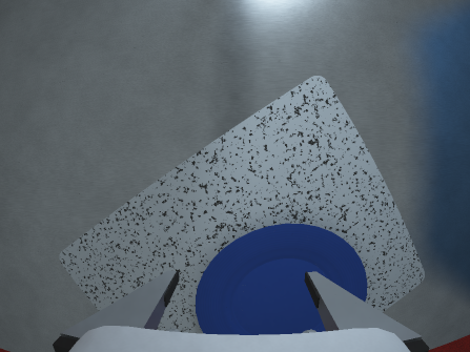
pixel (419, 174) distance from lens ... 38.3 centimetres
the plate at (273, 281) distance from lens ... 39.6 centimetres
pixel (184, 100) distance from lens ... 36.8 centimetres
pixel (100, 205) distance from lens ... 38.5 centimetres
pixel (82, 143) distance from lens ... 37.4 centimetres
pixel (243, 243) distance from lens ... 37.8 centimetres
